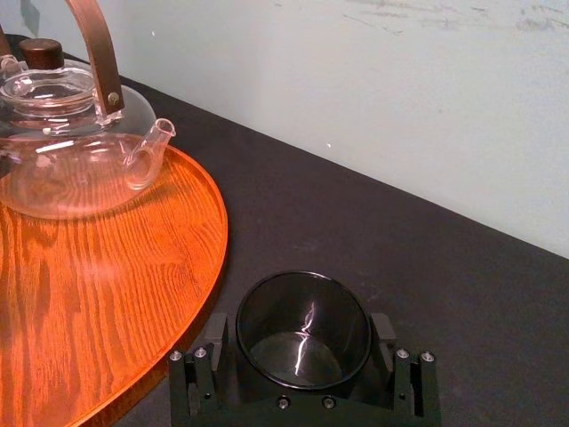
### Depth of the spot at pixel (x=544, y=289) from the viewer (cm)?
27.4 cm

### From the camera, how far is the spot at pixel (x=53, y=173) (cm)?
25.5 cm

### In this image, which is closer: the spot at pixel (x=542, y=409) or the spot at pixel (x=412, y=37)?
the spot at pixel (x=542, y=409)

### What depth does the camera see the spot at pixel (x=431, y=53) at (cm)?
29.9 cm

### What depth would a depth sensor at the camera report for the spot at pixel (x=42, y=50) (cm)?
24.5 cm

